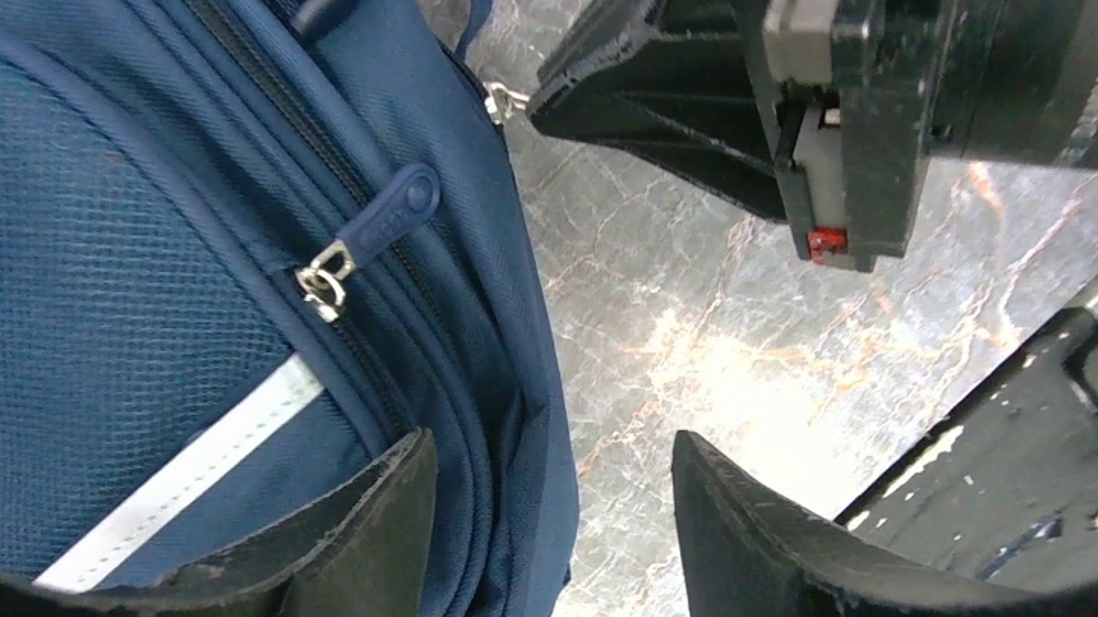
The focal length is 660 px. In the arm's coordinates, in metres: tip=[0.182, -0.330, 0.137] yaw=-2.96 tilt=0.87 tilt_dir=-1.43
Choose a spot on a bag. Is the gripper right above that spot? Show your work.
Bag: at (184, 353)
Going straight down, the gripper lands at: (549, 434)
Error right in the image ≈ -0.079 m
Error up in the image ≈ 0.022 m
Image right, in the arm's axes = (cos(yaw), sin(yaw)) = (cos(-2.96), sin(-2.96)) = (-0.984, -0.181)
Image up, in the arm's axes = (-sin(yaw), cos(yaw)) = (0.181, -0.984)
Move = error right × image right + error up × image up = -0.079 × (-0.984, -0.181) + 0.022 × (0.181, -0.984) = (0.082, -0.007) m
Goal = tip + move = (0.182, -0.330) + (0.082, -0.007) = (0.264, -0.337) m
Distance to move = √(0.082² + (-0.007)²) = 0.082 m
Lined up (within 0.02 m)? 0.082 ≥ 0.02, so no
